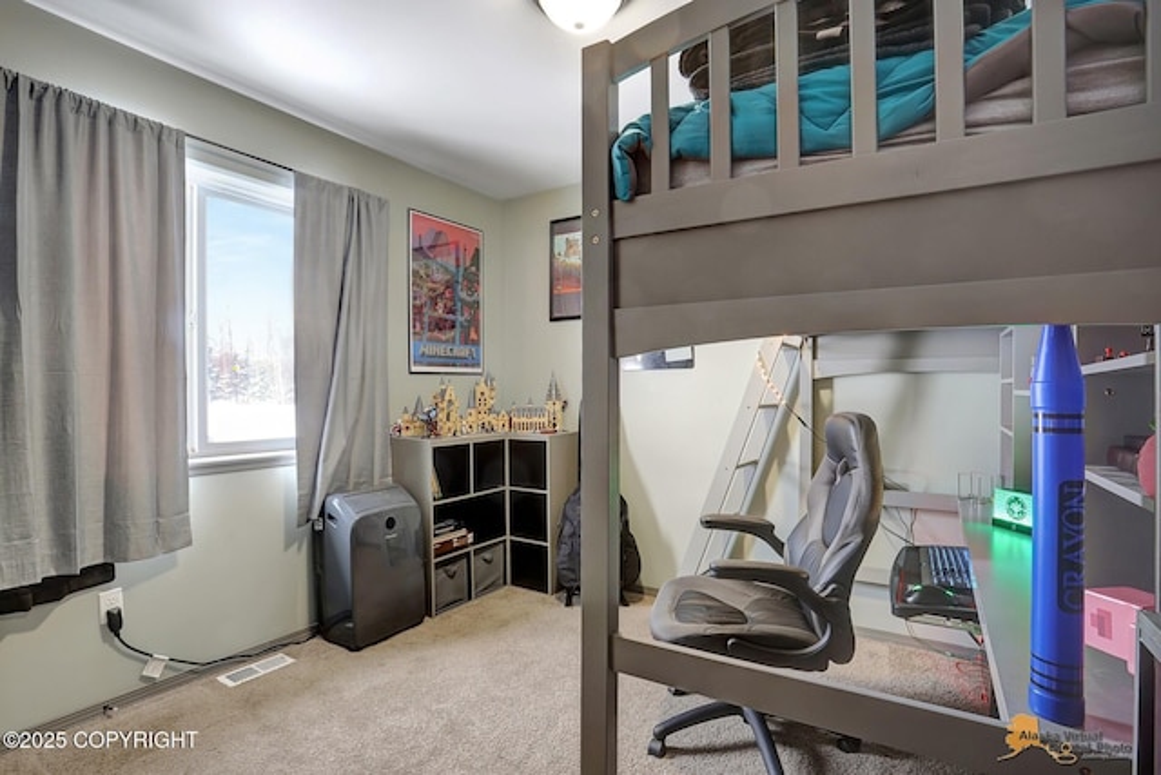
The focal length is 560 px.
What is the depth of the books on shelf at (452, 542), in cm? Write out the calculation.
Endpoints: (431, 547), (474, 535)
True size ≈ 23.3 cm
Size in the image = √((474 − 431)² + (547 − 535)²) = 45 px
Distance from the camera = focal length × true size / size in the image = 560 × 23.3 / 45 = 290.0 cm
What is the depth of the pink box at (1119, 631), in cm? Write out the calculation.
Endpoints: (1131, 587), (1131, 674)
True size ≈ 15.1 cm
Size in the image = 674 − 587 = 87 px
Distance from the camera = focal length × true size / size in the image = 560 × 15.1 / 87 = 97.2 cm
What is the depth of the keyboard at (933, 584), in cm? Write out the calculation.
Endpoints: (889, 584), (973, 584)
True size ≈ 24.8 cm
Size in the image = 973 − 889 = 84 px
Distance from the camera = focal length × true size / size in the image = 560 × 24.8 / 84 = 165.3 cm
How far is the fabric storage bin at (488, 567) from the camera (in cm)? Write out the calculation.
Endpoints: (487, 545), (488, 592)
True size ≈ 26.6 cm
Size in the image = √((488 − 487)² + (592 − 545)²) = 47 px
Distance from the camera = focal length × true size / size in the image = 560 × 26.6 / 47 = 316.9 cm
